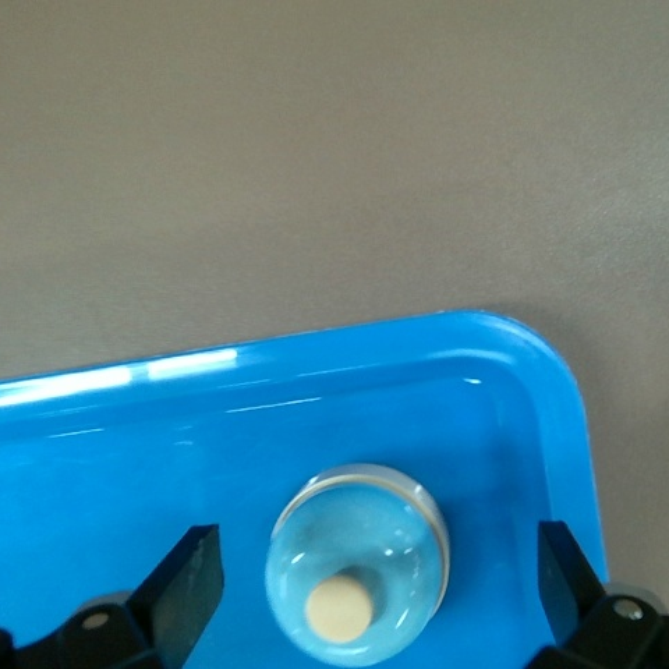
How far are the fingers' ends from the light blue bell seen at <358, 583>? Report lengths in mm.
15
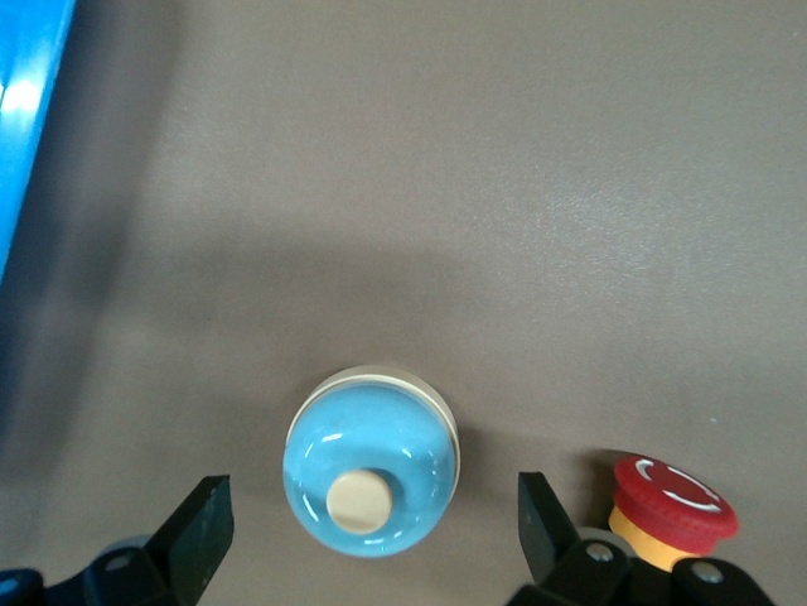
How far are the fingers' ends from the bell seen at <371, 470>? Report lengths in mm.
20
